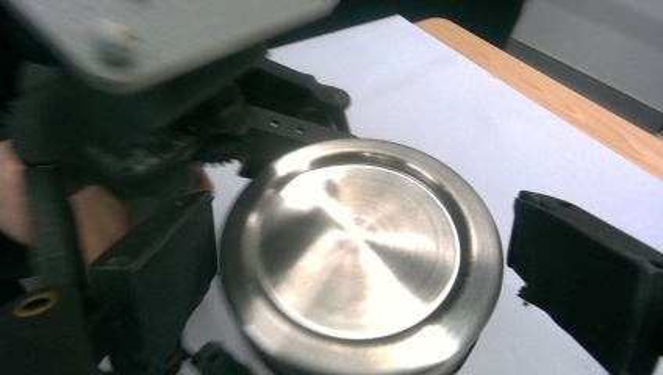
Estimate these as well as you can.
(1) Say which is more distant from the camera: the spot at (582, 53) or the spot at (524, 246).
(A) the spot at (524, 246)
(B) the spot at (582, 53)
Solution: B
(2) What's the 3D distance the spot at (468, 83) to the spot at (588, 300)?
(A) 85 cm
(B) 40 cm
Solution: B
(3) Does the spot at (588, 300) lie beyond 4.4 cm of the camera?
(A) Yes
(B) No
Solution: A
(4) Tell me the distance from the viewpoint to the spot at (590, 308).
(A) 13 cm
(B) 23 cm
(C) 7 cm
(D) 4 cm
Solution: C
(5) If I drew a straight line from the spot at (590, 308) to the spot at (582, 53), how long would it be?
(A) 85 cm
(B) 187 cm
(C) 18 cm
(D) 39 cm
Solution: B
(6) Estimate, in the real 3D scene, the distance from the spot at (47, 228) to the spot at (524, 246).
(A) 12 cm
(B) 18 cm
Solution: A
